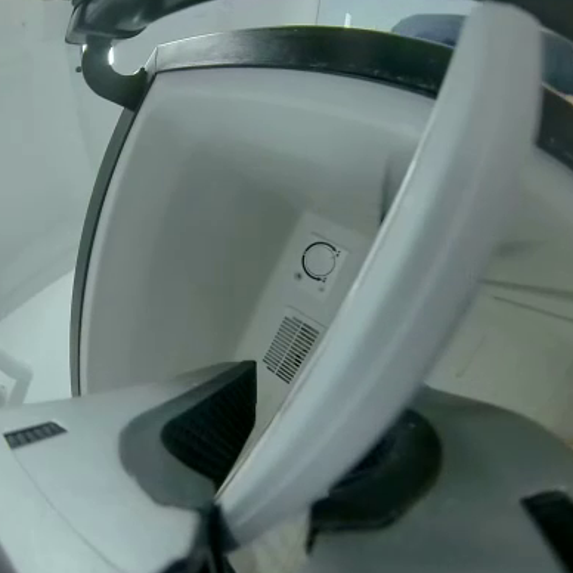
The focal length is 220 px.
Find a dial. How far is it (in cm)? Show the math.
Pixel: (322, 263)
Opposite edges: (310, 278), (328, 242)
Size in the image = √((328 - 310)² + (278 - 242)²) = 40 px
Actual size ≈ 4.6 cm
Distance from the camera = focal length · actual size / size in the image = 220 · 4.6 / 40 = 25.3 cm
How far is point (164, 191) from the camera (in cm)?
10.8
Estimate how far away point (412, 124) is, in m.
0.042
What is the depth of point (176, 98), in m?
0.077
